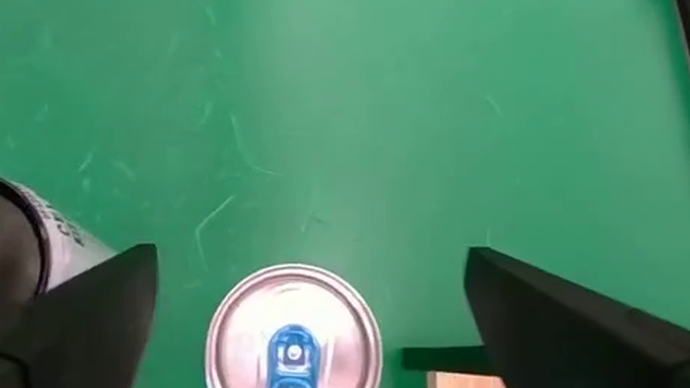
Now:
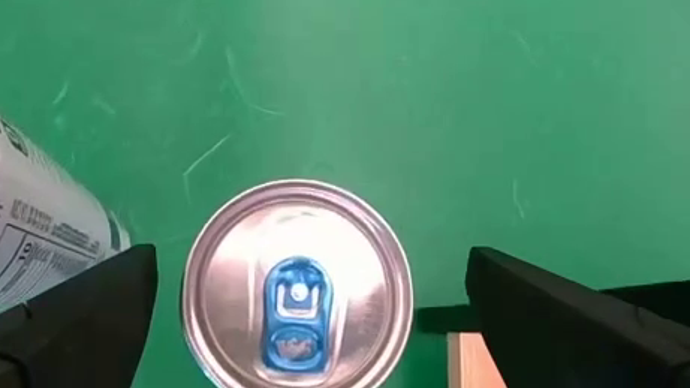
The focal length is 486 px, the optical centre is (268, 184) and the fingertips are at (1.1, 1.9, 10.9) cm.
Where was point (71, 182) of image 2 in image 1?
[103, 248]
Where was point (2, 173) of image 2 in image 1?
[71, 267]
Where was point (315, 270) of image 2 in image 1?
[306, 335]
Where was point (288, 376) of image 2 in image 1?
out of view
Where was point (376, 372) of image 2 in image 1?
out of view
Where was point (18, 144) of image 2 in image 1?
[78, 238]
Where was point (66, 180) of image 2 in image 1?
[102, 250]
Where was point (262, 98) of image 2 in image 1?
[264, 160]
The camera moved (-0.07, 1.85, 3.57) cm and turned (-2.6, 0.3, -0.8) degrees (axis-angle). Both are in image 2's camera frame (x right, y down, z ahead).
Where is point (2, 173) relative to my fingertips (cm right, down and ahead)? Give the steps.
Match in image 1: (71, 267)
Lens distortion: small
Without the rotation = (71, 267) rotated by (2.6, -0.3, 0.8) degrees = (68, 242)
Disparity in y = 242 − 173 = 69 px
Pixels from centre = 242 − 184 = 58 px
Depth = (focal length × move down − pixels from centre × move ahead) ÷ disparity = (486 × 1.85 − 58 × 3.57) ÷ 69 = (899.1 − 207.06) ÷ 69 = 692.04 ÷ 69 = 10.0 cm
Right of the camera = (x − centre x) × depth ÷ focal length = (2 − 268) × 10.0 ÷ 486 = -5.5 cm
Down from the camera = (y − centre y) × depth ÷ focal length = (173 − 184) × 10.0 ÷ 486 = -0.2 cm
From the fingertips = (right, down, depth) − fingertips = (-5.5, -0.2, 10.0) − (1.1, 1.9, 10.9) = (-6.6, -2.1, -0.9) cm
Is that point where the fingertips would close? no
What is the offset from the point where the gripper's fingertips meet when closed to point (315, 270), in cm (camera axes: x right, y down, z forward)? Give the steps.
Match in image 1: (306, 335)
Lens distortion: small
Without the rotation = (306, 335) rotated by (2.6, -0.3, 0.8) degrees = (301, 312)
Disparity in y = 312 − 270 = 42 px
Pixels from centre = 312 − 184 = 128 px
Depth = (focal length × move down − pixels from centre × move ahead) ÷ disparity = (486 × 1.85 − 128 × 3.57) ÷ 42 = (899.1 − 456.96) ÷ 42 = 442.14 ÷ 42 = 10.5 cm
Right of the camera = (x − centre x) × depth ÷ focal length = (315 − 268) × 10.5 ÷ 486 = 1.0 cm
Down from the camera = (y − centre y) × depth ÷ focal length = (270 − 184) × 10.5 ÷ 486 = 1.9 cm
From the fingertips = (right, down, depth) − fingertips = (1.0, 1.9, 10.5) − (1.1, 1.9, 10.9) = (-0.1, 0.0, -0.4) cm
Is that point where the fingertips would close? yes
